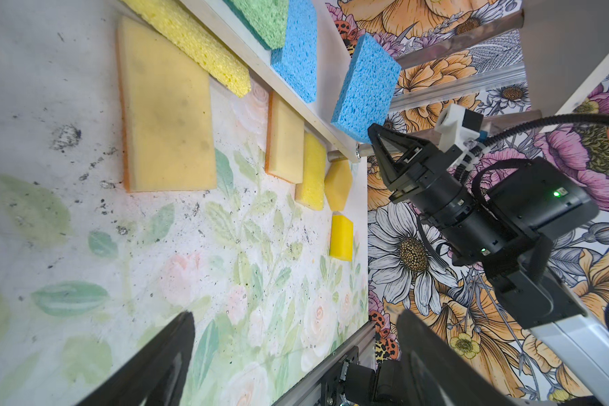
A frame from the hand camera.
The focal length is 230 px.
Moving the small yellow block near 342,224 toward the light blue sponge near 295,58: up or down, as seen in the picture?
Options: down | up
up
does moving the small yellow block near 342,224 to the light blue sponge near 295,58 mean bringing it closer to the camera or farther from the camera?
Options: closer | farther
closer
If someone dragged the yellow sponge near 308,195 to the light blue sponge near 295,58, would that drag bring the object closer to the camera or farther from it?
Options: farther | closer
closer
Take the light blue sponge near 295,58 as the reference point: in the frame, is the yellow sponge near 308,195 up or down from it?
Options: up | down
down
Horizontally speaking, would a leftward step take the gripper toward the small yellow block near 342,224?
Options: No | Yes
No
